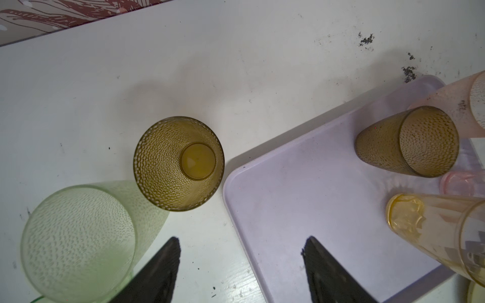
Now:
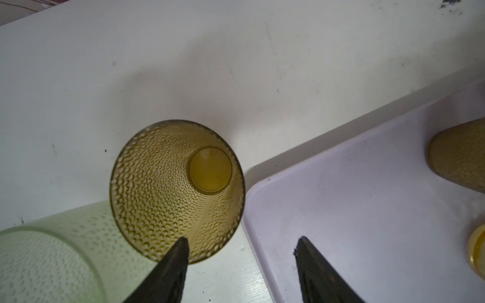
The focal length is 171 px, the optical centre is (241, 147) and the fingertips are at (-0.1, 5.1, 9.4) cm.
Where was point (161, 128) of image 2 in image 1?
[167, 122]
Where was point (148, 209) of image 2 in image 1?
[156, 182]
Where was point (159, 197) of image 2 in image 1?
[161, 177]
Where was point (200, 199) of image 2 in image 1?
[190, 183]
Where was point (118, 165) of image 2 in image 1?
[138, 147]
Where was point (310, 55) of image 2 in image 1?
[273, 75]
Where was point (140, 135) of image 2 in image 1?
[154, 127]
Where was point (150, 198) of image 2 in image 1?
[156, 175]
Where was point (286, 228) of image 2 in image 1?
[258, 205]
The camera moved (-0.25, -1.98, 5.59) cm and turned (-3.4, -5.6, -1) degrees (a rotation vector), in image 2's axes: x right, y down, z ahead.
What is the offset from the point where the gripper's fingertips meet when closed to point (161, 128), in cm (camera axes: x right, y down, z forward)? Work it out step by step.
Match in image 1: (167, 122)
Lens distortion: small
Without the rotation = (167, 122) rotated by (3.4, 5.6, 1) degrees = (186, 112)
Parallax in x = 186 - 161 = 25 px
Pixels from centre = 186 - 241 = -55 px
Depth = (focal length · move right - pixels from centre · move ahead) / parallax = (171 · (-0.25) - (-55) · 5.59) / 25 = (-42.75 - (-307.45)) / 25 = 264.7 / 25 = 10.6 cm
Right of the camera = (x - centre x) · depth / focal length = (161 - 241) · 10.6 / 171 = -5.0 cm
Down from the camera = (y - centre y) · depth / focal length = (128 - 147) · 10.6 / 171 = -1.2 cm
Offset = (right, down, depth) - fingertips = (-5.0, -1.2, 10.6) - (-0.1, 5.1, 9.4) = (-4.9, -6.3, 1.2) cm
If I closed now, would that point be between the fingertips? no
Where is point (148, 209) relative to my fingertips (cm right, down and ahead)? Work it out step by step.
Match in image 1: (156, 182)
Lens distortion: small
Without the rotation = (156, 182) rotated by (3.4, 5.6, 1) degrees = (176, 169)
Parallax in y = 169 - 209 = -40 px
Pixels from centre = 169 - 147 = 22 px
Depth = (focal length · move down - pixels from centre · move ahead) / parallax = (171 · (-1.98) - 22 · 5.59) / (-40) = (-338.58 - 122.98) / (-40) = -461.56 / (-40) = 11.5 cm
Right of the camera ≈ -6.2 cm
Down from the camera ≈ 3.9 cm
Offset = (right, down, depth) - fingertips = (-6.2, 3.9, 11.5) - (-0.1, 5.1, 9.4) = (-6.1, -1.2, 2.1) cm
If I closed now, would that point be between the fingertips? no
